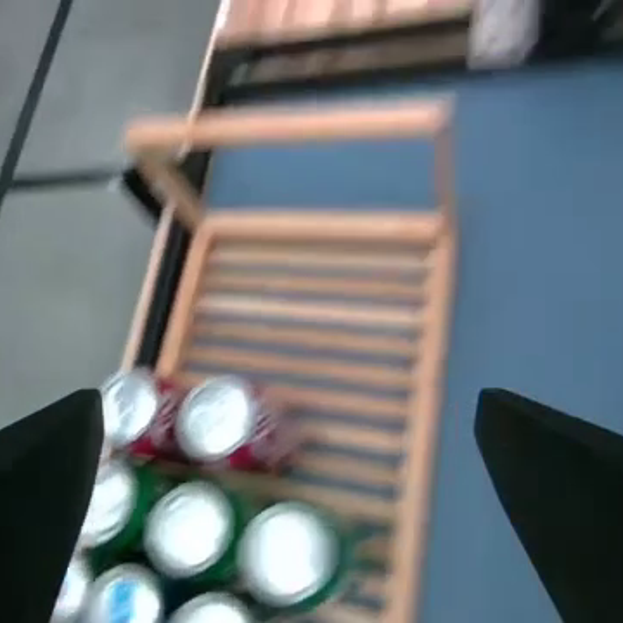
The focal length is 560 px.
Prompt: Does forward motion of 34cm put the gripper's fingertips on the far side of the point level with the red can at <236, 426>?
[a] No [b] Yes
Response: [b]

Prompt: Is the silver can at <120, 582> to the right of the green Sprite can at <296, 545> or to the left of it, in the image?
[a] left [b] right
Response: [a]

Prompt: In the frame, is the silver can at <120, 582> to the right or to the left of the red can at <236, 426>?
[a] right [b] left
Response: [b]

